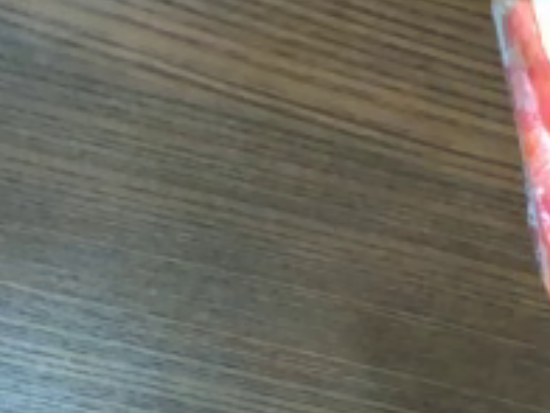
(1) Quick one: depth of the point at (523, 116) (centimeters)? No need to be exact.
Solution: Somewhere near 18 cm.
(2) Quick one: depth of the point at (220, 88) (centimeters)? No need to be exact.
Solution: Somewhere near 21 cm.
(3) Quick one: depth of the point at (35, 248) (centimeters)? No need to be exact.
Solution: Somewhere near 22 cm.
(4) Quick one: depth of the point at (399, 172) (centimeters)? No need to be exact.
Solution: Somewhere near 21 cm.
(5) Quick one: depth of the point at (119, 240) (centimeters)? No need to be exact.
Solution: Somewhere near 22 cm.
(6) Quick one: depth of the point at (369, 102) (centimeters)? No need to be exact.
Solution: Somewhere near 21 cm.
